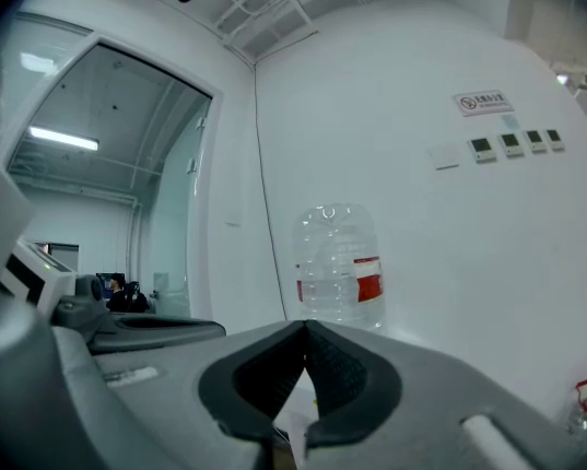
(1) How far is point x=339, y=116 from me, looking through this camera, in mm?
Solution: Depth: 665 millimeters.
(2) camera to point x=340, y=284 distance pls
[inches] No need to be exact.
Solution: Point x=340, y=284 sits about 15 inches away.
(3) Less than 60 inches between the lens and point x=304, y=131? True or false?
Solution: True
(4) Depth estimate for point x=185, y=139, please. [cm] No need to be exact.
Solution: The depth is 108 centimeters.
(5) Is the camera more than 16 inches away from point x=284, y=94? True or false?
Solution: True
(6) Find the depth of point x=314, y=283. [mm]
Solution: Close to 410 millimeters.
